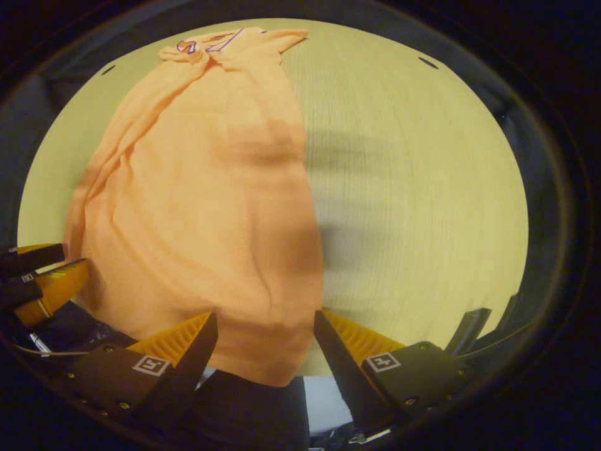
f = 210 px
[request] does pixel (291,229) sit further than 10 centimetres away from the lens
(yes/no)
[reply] Yes
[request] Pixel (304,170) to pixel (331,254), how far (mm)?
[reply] 75 millimetres
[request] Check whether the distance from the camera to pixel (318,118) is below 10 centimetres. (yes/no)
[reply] No
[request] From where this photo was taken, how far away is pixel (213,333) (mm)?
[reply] 120 millimetres
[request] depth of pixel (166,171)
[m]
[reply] 0.139 metres
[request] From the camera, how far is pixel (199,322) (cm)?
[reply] 11.0 centimetres
